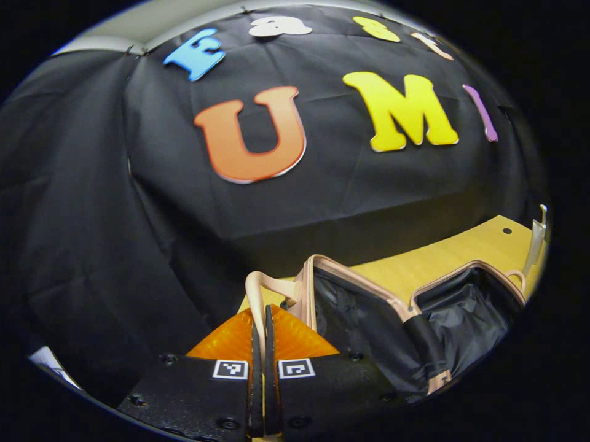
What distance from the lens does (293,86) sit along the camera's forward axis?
0.415 meters

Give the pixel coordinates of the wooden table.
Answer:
(444, 252)

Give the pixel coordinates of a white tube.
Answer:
[536, 242]

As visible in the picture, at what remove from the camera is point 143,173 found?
433 mm

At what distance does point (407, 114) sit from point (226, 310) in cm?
91.9

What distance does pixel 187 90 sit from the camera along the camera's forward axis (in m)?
0.415

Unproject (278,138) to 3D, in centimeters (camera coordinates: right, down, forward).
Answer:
(-3.5, -24.0, 45.7)

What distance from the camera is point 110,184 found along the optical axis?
33.8 cm

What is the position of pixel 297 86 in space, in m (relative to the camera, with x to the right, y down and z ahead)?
(0.026, -0.417, 0.415)

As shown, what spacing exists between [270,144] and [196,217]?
310 mm

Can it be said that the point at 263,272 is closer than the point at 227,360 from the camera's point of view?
No

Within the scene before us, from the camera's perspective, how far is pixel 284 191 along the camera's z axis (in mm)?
492

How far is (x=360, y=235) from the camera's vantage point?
523 mm

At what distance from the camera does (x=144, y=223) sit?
0.420 m

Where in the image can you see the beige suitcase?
(364,288)

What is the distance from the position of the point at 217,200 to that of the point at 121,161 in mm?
353

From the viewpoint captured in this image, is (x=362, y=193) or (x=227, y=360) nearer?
(x=227, y=360)

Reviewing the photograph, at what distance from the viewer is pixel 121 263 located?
0.322m

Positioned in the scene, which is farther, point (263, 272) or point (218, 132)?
point (263, 272)

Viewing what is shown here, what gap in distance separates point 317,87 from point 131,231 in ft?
2.206
